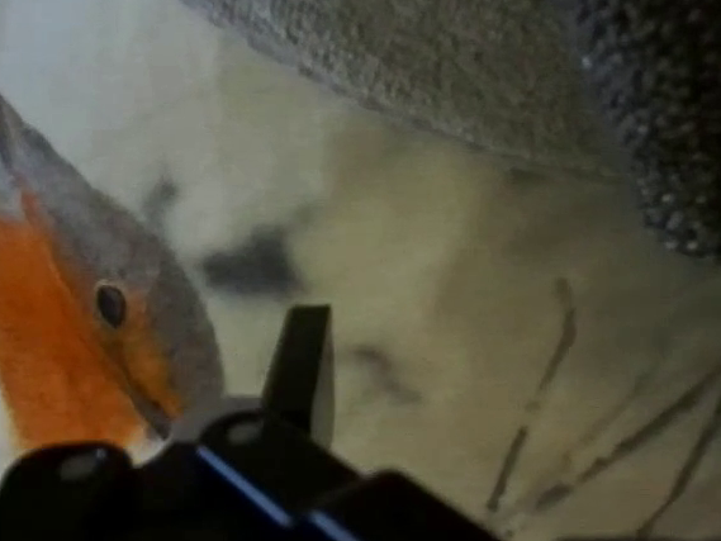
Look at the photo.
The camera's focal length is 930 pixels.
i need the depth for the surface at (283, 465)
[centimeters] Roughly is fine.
11 cm
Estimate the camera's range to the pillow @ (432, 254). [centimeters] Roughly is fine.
19 cm
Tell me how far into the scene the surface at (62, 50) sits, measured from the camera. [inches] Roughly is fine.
8 in
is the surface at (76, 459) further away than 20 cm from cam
no
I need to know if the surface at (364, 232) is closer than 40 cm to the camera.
yes
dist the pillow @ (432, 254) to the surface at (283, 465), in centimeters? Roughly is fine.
9 cm
